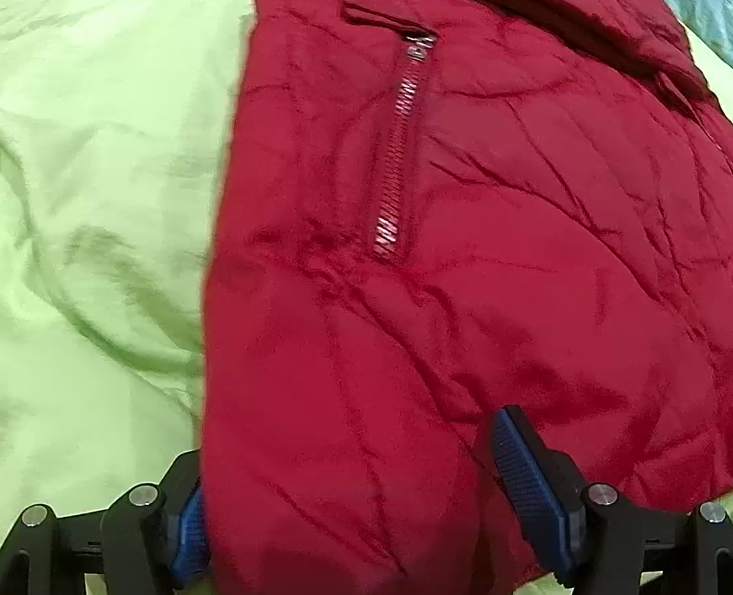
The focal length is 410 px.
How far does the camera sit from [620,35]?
0.24m

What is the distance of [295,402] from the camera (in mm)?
96

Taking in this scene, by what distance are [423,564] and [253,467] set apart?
4.9cm

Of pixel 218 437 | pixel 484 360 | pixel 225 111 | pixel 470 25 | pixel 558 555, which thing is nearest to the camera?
pixel 558 555

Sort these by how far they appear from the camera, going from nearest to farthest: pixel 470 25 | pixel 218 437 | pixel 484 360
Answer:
1. pixel 218 437
2. pixel 484 360
3. pixel 470 25

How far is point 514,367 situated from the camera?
0.387 feet

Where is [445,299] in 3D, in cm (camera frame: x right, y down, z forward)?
(2.4, 0.1, 12.5)

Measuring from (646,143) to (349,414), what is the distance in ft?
0.88

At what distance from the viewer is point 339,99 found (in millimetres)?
161

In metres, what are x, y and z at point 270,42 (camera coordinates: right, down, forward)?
(-0.042, -0.112, 0.153)

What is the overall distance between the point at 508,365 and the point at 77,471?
0.14 m

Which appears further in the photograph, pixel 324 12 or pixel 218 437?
pixel 324 12

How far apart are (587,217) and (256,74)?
155 mm

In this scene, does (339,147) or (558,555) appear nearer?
(558,555)

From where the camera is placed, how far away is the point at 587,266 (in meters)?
0.15

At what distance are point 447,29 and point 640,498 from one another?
0.849 feet

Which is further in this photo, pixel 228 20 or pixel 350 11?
pixel 228 20

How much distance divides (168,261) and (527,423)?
12.5 cm

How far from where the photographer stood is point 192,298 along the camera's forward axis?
0.13 m

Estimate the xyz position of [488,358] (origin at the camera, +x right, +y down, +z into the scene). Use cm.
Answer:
(3.6, 1.8, 11.8)

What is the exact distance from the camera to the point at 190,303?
0.13 metres

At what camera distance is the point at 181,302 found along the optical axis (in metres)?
0.13

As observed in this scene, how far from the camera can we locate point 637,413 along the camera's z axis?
0.397 ft
